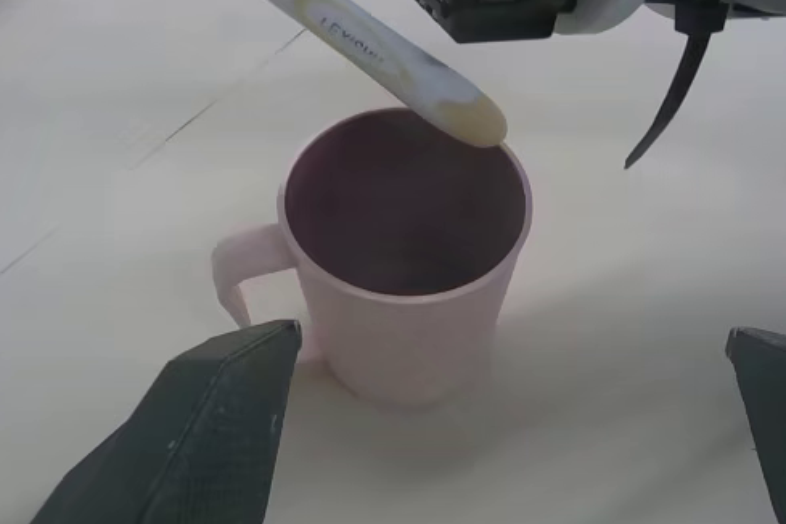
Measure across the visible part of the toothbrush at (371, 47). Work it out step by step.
True size ≈ 1.1 cm
Edges: (359, 66), (386, 26)
Size in pixels = sqrt((386 - 359)^2 + (66 - 26)^2) = 48 px
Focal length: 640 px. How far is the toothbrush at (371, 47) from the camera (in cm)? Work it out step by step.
Depth = focal length * true size / size in pixels = 640 * 1.1 / 48 = 14.7 cm
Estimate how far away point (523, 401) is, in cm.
26.5
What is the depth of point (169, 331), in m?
0.273
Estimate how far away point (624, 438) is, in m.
0.261
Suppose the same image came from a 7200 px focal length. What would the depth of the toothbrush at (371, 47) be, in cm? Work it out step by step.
Depth = focal length * true size / size in pixels = 7200 * 1.1 / 48 = 165.0 cm
